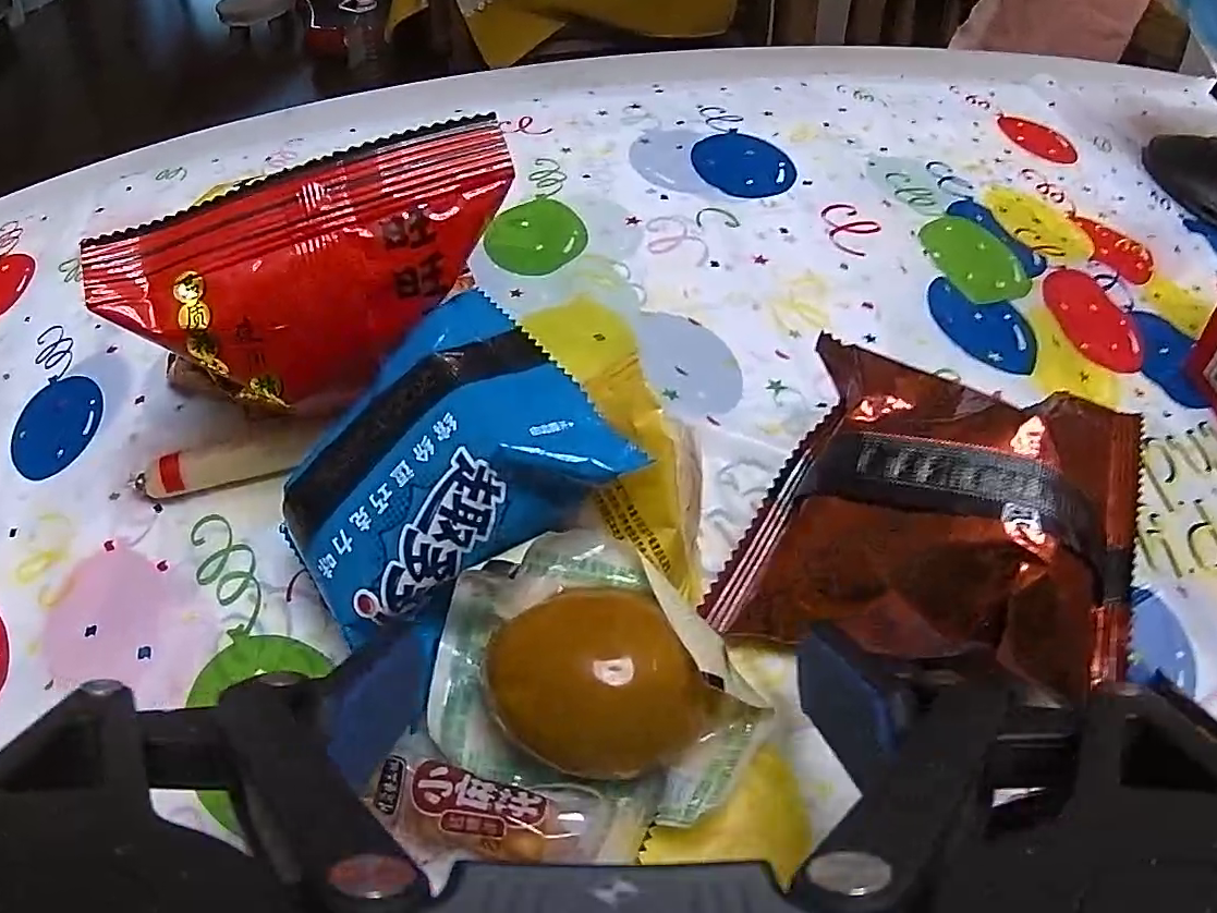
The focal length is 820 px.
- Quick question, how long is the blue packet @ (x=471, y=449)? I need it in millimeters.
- 69mm or so.
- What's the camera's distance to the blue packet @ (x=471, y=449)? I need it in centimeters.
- The depth is 15.6cm.
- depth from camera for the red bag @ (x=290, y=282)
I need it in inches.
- 6.8in from the camera.
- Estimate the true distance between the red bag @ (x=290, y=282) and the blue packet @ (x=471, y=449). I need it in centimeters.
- 6.2cm
